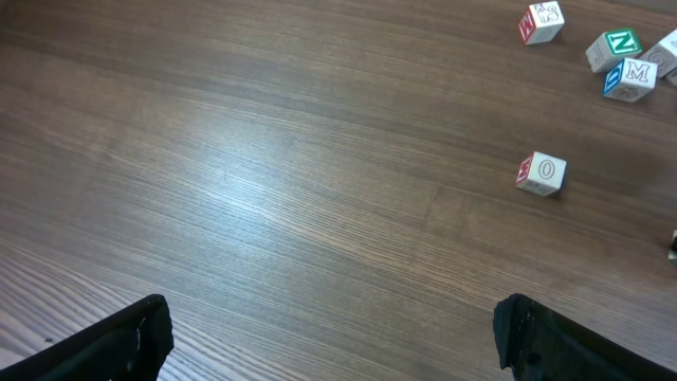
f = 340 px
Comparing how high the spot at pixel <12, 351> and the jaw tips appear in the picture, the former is lower.
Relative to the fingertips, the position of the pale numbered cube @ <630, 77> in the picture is higher.
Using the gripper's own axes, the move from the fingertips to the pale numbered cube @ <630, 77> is 0.30 m right, 0.02 m up and 0.30 m forward.
